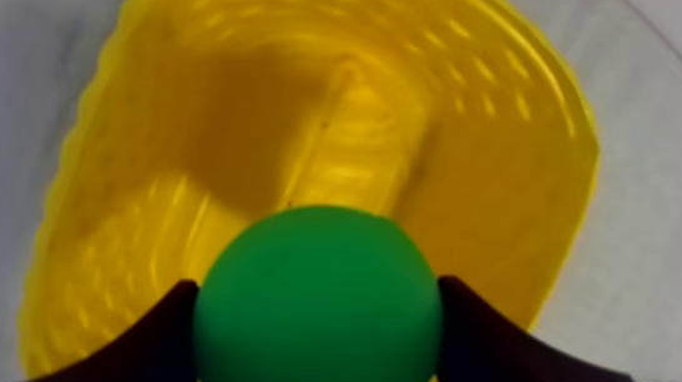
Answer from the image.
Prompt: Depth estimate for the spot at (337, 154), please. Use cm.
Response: approximately 26.1 cm

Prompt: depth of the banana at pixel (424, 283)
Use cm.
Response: not in view

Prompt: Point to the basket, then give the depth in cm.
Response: (266, 131), 25.2 cm

